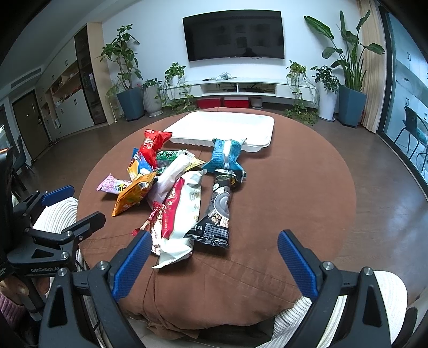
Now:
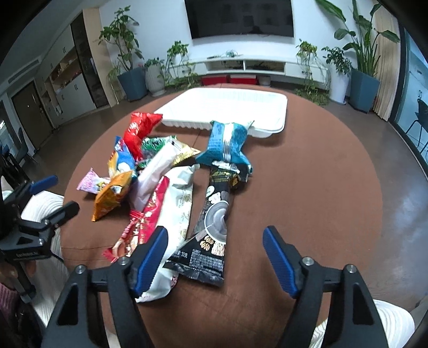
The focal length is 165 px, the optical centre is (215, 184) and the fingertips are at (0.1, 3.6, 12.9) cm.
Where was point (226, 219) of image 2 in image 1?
[228, 206]
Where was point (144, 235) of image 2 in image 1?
[167, 217]
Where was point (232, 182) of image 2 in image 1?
[231, 182]
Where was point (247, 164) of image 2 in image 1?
[241, 170]
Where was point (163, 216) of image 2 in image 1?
[180, 205]
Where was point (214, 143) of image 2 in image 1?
[216, 155]
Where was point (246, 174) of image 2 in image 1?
[241, 177]
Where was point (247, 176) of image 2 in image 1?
[242, 179]
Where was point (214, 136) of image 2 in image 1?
[217, 149]
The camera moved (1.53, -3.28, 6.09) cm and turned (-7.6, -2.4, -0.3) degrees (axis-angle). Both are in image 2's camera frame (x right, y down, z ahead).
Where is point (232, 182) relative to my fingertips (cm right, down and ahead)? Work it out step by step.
Same point in image 1: (231, 182)
Lens distortion: small
Without the rotation = (231, 182) rotated by (7.6, 2.4, 0.3) degrees = (238, 160)
Parallax in y = 160 - 182 = -22 px
Pixels from centre = 160 - 184 = -24 px
Depth = (focal length * move down - pixels from centre * move ahead) / parallax = (165 * (-3.28) - (-24) * 6.09) / (-22) = (-541.2 - (-146.16)) / (-22) = -395.04 / (-22) = 18.0 cm
Right of the camera = (x - centre x) * depth / focal length = (232 - 215) * 18.0 / 165 = 1.9 cm
Down from the camera = (y - centre y) * depth / focal length = (182 - 184) * 18.0 / 165 = -0.2 cm
Offset = (right, down, depth) - fingertips = (1.9, -0.2, 18.0) - (0.1, 3.6, 12.9) = (1.8, -3.8, 5.1) cm
Would closing now pinch that exact spot? no
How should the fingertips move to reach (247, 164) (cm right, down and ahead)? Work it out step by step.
Same point in image 1: (241, 170)
Lens distortion: small
Without the rotation = (241, 170) rotated by (7.6, 2.4, 0.3) degrees = (249, 148)
Parallax in y = 148 - 164 = -16 px
Pixels from centre = 148 - 184 = -36 px
Depth = (focal length * move down - pixels from centre * move ahead) / parallax = (165 * (-3.28) - (-36) * 6.09) / (-16) = (-541.2 - (-219.24)) / (-16) = -321.96 / (-16) = 20.1 cm
Right of the camera = (x - centre x) * depth / focal length = (247 - 215) * 20.1 / 165 = 3.9 cm
Down from the camera = (y - centre y) * depth / focal length = (164 - 184) * 20.1 / 165 = -2.4 cm
Offset = (right, down, depth) - fingertips = (3.9, -2.4, 20.1) - (0.1, 3.6, 12.9) = (3.8, -6.0, 7.2) cm
Would closing now pinch that exact spot? no
